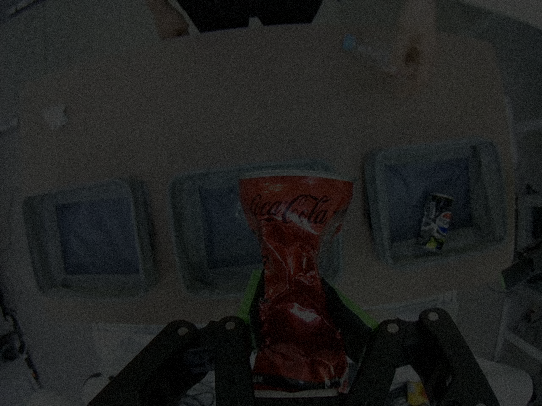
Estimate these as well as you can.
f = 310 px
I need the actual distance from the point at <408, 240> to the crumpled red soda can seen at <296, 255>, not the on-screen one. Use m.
0.527 m
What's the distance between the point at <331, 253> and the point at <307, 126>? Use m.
0.243 m
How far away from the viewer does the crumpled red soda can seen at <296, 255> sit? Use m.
0.132 m
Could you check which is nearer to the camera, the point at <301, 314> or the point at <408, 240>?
The point at <301, 314>
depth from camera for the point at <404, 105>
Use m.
0.571 m
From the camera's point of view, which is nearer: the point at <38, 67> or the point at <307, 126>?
The point at <307, 126>
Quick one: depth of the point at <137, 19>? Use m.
1.359 m
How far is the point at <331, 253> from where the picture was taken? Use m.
0.550 m
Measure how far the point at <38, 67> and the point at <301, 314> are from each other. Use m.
2.143 m
